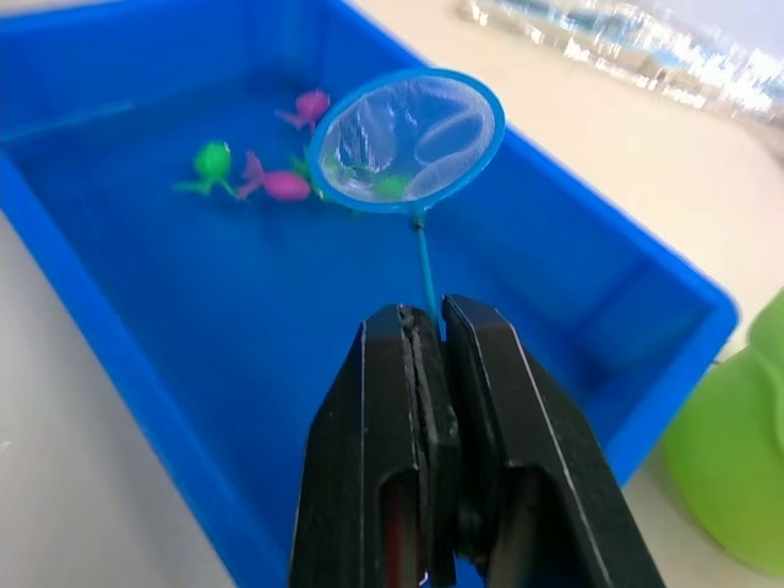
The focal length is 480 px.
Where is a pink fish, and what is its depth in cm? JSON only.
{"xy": [311, 104], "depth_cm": 29.2}
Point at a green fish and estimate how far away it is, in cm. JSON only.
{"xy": [213, 159], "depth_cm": 24.8}
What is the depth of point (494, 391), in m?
0.06
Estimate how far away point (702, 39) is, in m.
0.51
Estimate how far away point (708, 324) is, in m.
0.20
